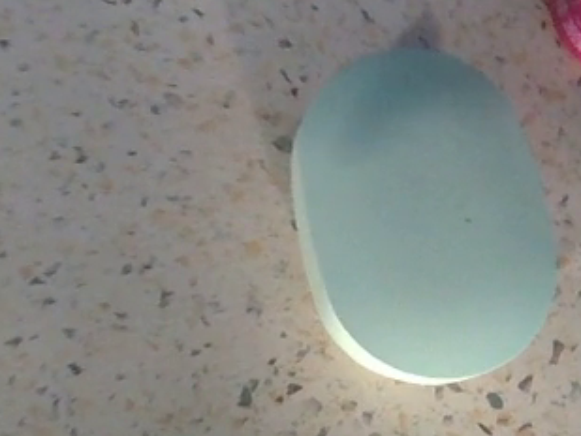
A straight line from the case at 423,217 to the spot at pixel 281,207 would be 3.4cm long.
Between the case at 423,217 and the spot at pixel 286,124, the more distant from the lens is the spot at pixel 286,124.
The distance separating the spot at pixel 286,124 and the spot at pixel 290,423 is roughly 6.2cm.
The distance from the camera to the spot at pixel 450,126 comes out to 13.6cm.
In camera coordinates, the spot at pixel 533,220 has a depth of 13.4cm.
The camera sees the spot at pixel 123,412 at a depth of 14.2cm.
